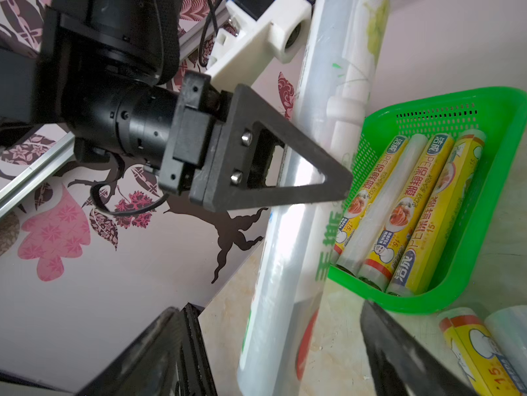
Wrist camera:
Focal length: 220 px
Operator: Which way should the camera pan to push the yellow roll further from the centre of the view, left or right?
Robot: left
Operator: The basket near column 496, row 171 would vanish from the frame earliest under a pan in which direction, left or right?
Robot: left
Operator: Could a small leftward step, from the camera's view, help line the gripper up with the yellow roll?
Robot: no
